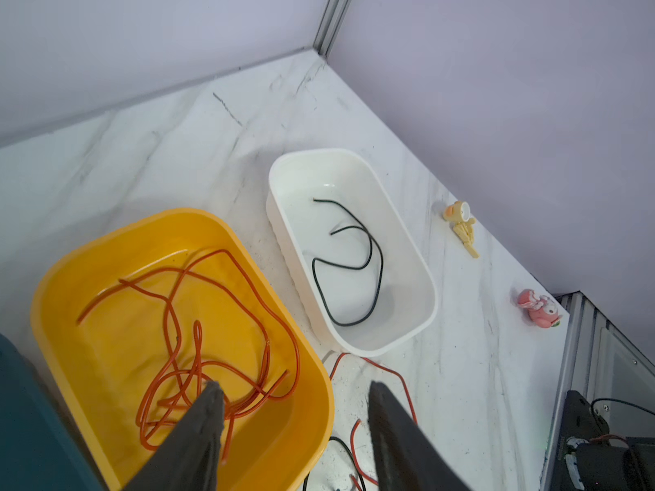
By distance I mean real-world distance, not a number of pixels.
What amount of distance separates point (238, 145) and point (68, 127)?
20.2 centimetres

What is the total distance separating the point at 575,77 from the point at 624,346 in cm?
48.1

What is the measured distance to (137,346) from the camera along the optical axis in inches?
9.73

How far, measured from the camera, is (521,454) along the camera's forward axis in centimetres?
39.3

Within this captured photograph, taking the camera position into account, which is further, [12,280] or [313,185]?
[313,185]

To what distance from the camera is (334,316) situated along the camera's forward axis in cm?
35.2

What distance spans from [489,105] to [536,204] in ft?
0.650

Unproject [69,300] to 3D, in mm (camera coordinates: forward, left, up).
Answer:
(215, 221, -44)

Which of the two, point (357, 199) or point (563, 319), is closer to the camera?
point (357, 199)

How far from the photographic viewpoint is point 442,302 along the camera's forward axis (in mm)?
443

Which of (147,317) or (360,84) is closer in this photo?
(147,317)

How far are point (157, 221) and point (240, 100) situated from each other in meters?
0.275

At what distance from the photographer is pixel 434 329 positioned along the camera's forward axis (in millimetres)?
415

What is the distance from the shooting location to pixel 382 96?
0.625 metres

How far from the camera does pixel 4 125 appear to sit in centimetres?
27.5

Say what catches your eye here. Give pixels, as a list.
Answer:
- lone black cable (371, 250)

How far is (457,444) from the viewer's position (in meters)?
0.358

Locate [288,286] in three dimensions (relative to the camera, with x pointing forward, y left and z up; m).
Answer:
(0.343, 0.051, -0.048)
